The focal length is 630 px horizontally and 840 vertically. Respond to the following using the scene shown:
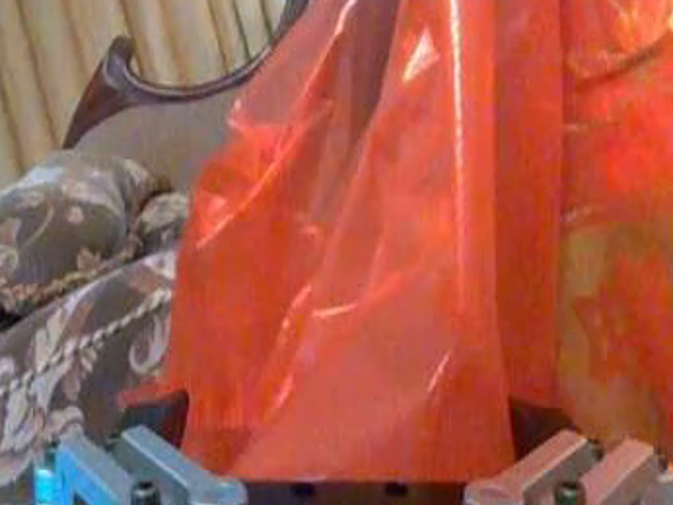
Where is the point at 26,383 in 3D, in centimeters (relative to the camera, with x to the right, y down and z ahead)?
(-46.9, 14.9, 93.8)

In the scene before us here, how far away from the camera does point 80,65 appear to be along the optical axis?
2416 millimetres

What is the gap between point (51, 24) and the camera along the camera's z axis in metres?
2.38

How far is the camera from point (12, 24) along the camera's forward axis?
2.37m

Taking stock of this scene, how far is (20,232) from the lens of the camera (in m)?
1.08

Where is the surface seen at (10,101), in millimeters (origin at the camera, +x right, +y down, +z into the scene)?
(-1306, -451, 2436)

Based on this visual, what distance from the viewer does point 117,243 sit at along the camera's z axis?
1.21 meters

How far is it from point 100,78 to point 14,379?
1.09 m

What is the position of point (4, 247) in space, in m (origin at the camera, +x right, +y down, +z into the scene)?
(-0.576, -0.006, 1.065)

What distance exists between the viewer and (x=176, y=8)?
2382mm

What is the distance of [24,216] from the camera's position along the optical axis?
43.38 inches

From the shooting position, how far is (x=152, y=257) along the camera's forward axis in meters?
0.99

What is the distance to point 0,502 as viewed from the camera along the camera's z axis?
945 millimetres
